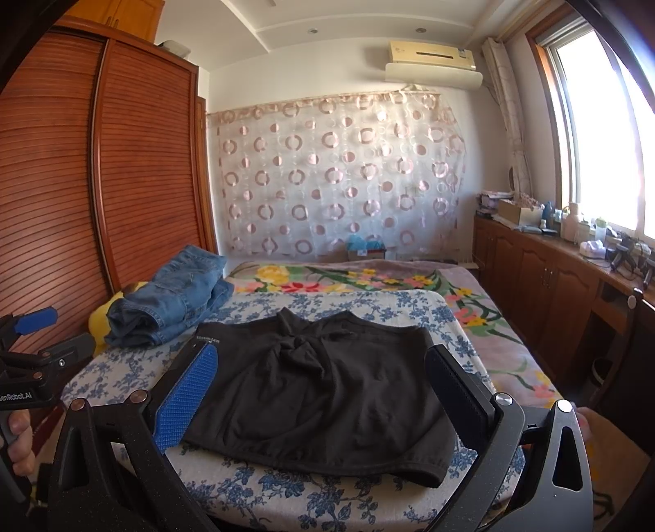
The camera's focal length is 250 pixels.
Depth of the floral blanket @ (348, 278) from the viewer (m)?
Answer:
1.37
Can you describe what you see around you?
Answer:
I'm in a bedroom, facing a bed with floral covers and some clothes laid out on it. A large wooden wardrobe stands on the left, and wooden cabinets with assorted items on top run beneath a bright window on the right. A sheer curtain with a circle pattern hangs on the far wall below an air conditioner.
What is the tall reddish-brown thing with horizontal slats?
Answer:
It's a wooden wardrobe with slatted doors.
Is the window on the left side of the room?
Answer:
No, it's on the right.
